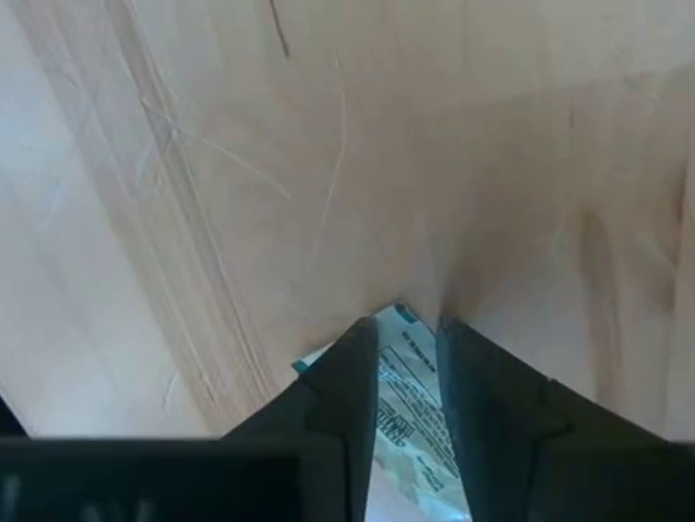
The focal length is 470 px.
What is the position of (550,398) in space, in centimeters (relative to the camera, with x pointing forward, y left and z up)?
(6.4, -2.8, -1.9)

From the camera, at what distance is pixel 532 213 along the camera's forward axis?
0.082 m

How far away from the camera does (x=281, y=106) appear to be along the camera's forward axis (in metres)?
0.088

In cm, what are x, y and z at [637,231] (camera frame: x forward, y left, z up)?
(7.7, -4.9, 0.5)

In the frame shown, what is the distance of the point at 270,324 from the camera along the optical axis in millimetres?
115

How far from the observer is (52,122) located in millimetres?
107

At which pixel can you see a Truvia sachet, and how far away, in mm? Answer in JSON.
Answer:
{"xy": [414, 399], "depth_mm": 107}

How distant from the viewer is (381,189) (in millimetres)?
90

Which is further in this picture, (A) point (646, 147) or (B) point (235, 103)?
(B) point (235, 103)

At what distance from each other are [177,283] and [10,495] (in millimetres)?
87

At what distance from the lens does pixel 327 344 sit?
11.1cm

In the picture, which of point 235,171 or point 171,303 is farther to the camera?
point 171,303

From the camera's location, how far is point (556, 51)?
0.069m

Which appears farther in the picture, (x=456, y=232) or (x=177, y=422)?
(x=177, y=422)

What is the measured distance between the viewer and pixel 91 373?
145mm

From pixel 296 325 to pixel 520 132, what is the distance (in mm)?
66

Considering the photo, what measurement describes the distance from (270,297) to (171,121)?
4.4cm

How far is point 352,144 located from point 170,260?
0.057 meters
